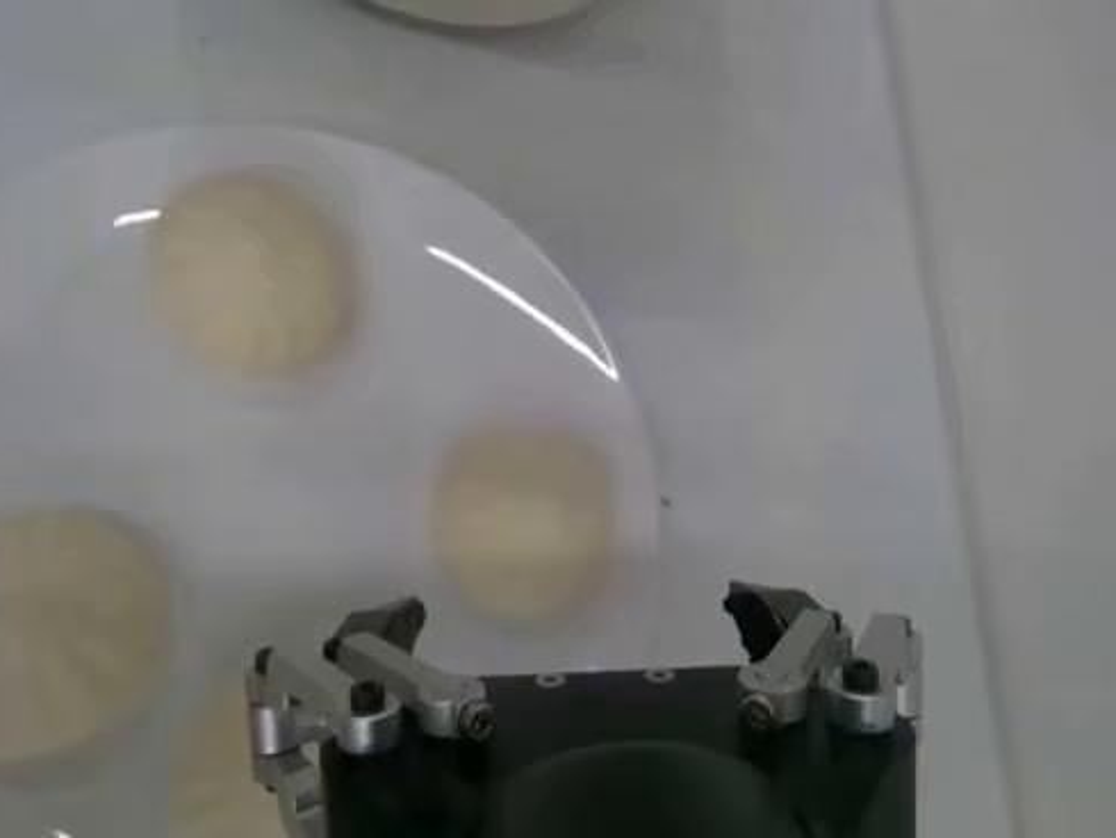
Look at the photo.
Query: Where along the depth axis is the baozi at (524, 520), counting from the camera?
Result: 346 millimeters
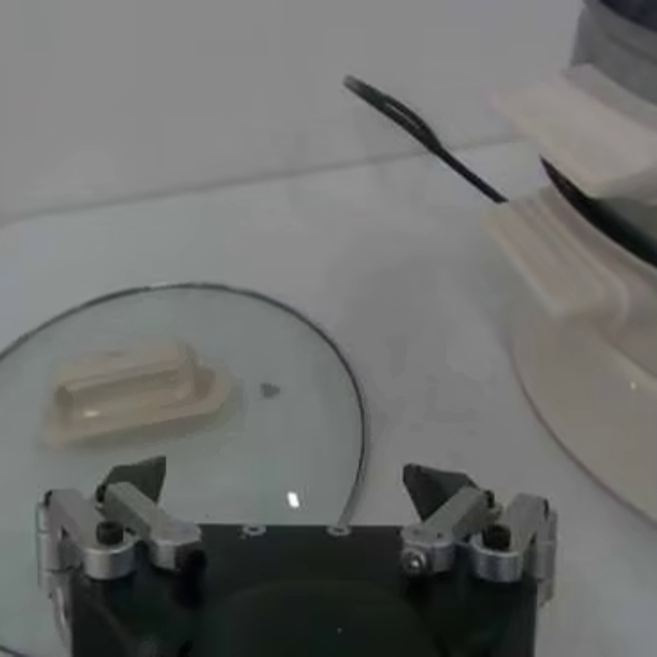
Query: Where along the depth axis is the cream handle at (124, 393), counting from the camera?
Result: 337 millimeters
